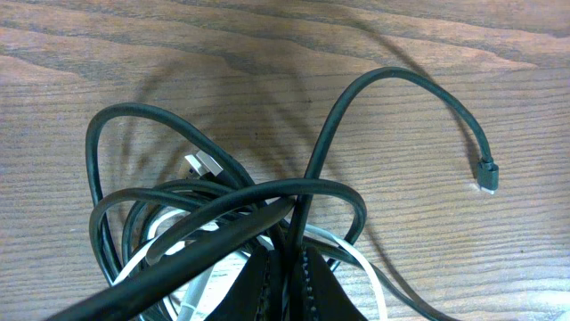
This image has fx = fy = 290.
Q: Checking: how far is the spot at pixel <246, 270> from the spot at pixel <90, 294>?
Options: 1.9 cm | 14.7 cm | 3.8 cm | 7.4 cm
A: 14.7 cm
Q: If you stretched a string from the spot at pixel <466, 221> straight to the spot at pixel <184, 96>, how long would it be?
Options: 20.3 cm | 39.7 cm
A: 20.3 cm
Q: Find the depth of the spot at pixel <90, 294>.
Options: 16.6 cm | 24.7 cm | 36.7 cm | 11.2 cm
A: 16.6 cm
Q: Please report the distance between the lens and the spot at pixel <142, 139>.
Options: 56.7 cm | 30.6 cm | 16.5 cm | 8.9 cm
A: 16.5 cm
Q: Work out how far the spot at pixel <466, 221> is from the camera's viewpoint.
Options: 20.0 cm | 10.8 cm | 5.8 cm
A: 20.0 cm
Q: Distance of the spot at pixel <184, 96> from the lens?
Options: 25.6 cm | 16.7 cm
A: 16.7 cm
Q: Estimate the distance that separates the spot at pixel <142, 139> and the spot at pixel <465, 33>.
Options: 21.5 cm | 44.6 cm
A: 21.5 cm
